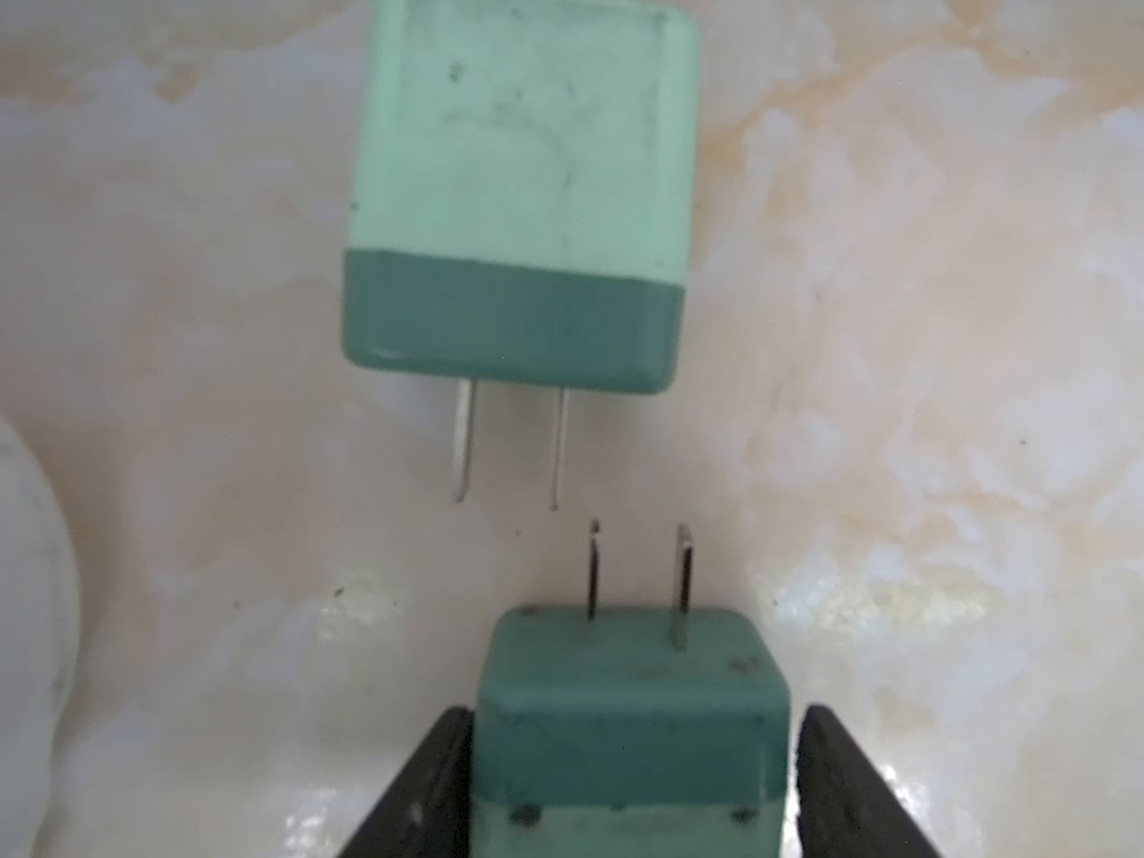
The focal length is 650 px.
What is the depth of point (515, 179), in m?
0.076
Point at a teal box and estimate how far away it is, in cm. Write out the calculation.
Position in the image: (627, 766)
Endpoints: (472, 789), (785, 793)
Size in pixels = sqrt((785 - 472)**2 + (793 - 789)**2) = 313 px
Physical size ~ 3.9 cm
Depth = focal length * physical size / size in pixels = 650 * 3.9 / 313 = 8.1 cm
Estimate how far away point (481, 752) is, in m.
0.079
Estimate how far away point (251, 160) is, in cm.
9.6
